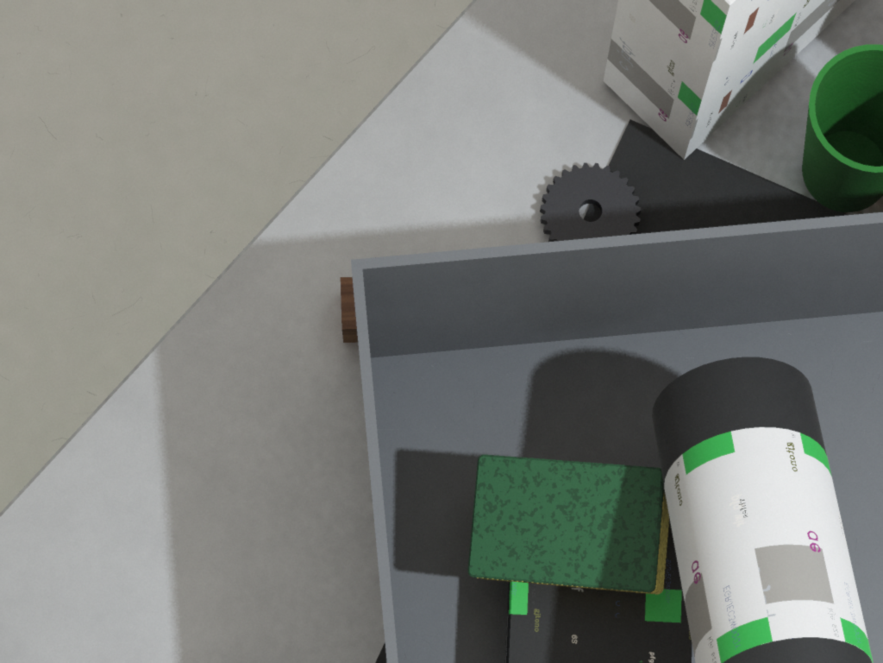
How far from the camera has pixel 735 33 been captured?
1.268 metres

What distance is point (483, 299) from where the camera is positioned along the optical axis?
51.31 inches

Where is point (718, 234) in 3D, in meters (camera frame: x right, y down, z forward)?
(0.125, -0.044, 1.238)

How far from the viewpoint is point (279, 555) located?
4.503 feet

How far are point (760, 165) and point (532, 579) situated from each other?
26.9 cm

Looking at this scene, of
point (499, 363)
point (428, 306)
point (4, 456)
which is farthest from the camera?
point (4, 456)

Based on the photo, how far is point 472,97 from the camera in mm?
1432

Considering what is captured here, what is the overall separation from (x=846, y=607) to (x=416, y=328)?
0.269m

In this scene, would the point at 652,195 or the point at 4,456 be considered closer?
the point at 652,195

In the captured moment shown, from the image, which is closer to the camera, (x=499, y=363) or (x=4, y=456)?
(x=499, y=363)

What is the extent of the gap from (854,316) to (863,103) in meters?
0.108

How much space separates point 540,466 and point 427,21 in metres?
0.952

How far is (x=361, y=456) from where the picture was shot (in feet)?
4.544

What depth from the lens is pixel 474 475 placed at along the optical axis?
4.528ft

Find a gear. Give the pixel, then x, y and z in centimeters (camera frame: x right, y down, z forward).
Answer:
[589,192], at (7.6, -7.1, 141.1)

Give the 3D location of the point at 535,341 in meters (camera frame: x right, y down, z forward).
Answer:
(0.047, 0.005, 1.394)

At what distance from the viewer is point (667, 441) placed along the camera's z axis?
1.265m

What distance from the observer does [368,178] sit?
1421 mm
